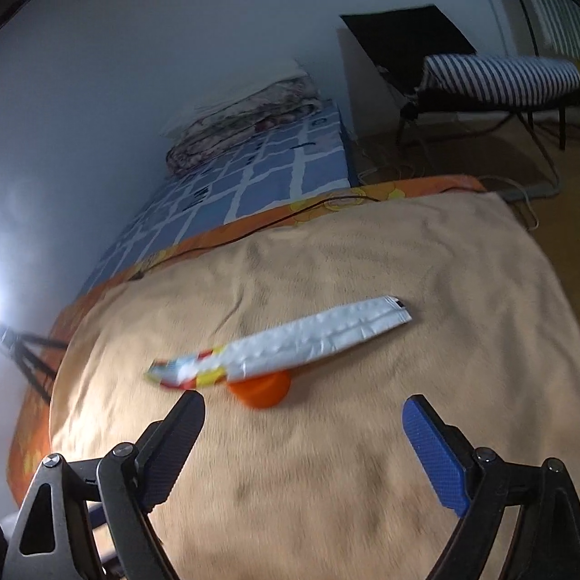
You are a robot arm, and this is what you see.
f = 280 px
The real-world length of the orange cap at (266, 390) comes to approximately 0.04m.
